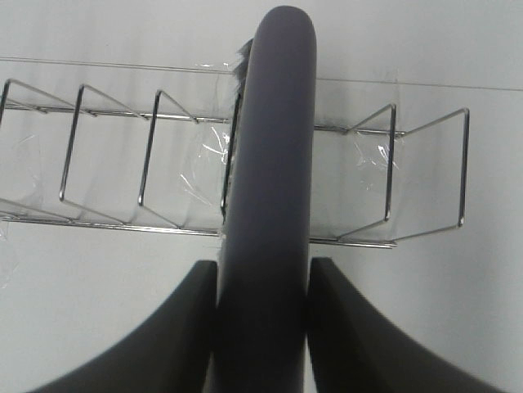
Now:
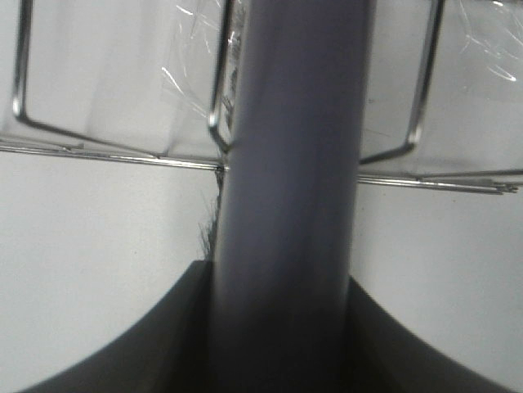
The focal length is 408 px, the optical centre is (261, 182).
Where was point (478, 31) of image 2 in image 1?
[366, 153]
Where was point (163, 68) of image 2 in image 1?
[181, 174]
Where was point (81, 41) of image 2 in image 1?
[133, 159]
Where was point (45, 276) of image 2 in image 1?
[99, 309]
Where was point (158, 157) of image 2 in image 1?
[180, 228]
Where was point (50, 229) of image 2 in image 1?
[105, 277]
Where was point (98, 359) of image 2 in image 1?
on the gripper
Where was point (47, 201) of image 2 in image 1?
[105, 258]
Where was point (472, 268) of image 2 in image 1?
[376, 296]
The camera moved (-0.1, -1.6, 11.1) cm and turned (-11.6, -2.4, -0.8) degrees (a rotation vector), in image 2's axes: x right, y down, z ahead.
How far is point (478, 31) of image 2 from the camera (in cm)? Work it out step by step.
Match in image 1: (366, 153)
Lens distortion: small
Without the rotation = (366, 153) rotated by (11.6, 2.4, 0.8) degrees = (390, 68)
Disparity in x = 390 - 478 = -88 px
Pixels from centre = 390 - 261 = 129 px
Depth = (focal length · move right - pixels from centre · move ahead) / disparity = (408 · (-0.1) - 129 · 11.1) / (-88) = (-40.8 - 1431.9) / (-88) = -1472.7 / (-88) = 16.7 cm
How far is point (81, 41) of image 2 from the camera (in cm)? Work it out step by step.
Match in image 1: (133, 159)
Lens distortion: small
Without the rotation = (133, 159) rotated by (11.6, 2.4, 0.8) degrees = (149, 73)
Disparity in x = 149 - 81 = 68 px
Pixels from centre = 149 - 261 = -112 px
Depth = (focal length · move right - pixels from centre · move ahead) / disparity = (408 · (-0.1) - (-112) · 11.1) / 68 = (-40.8 - (-1243.2)) / 68 = 1202.4 / 68 = 17.7 cm
